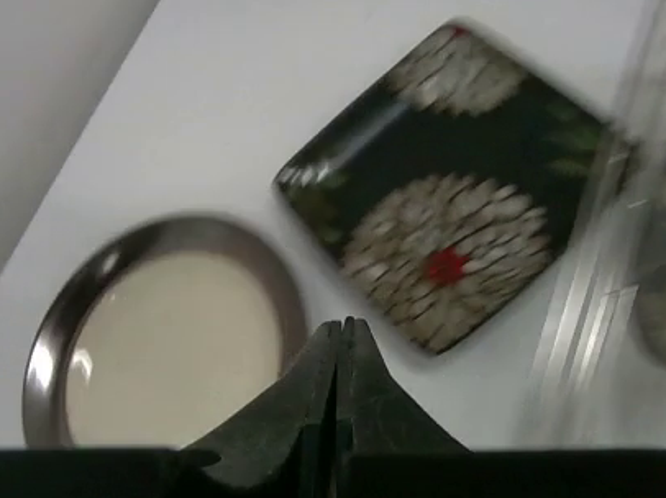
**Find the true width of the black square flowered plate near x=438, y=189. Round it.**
About 19 centimeters.

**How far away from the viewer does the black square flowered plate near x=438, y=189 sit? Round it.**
About 45 centimeters.

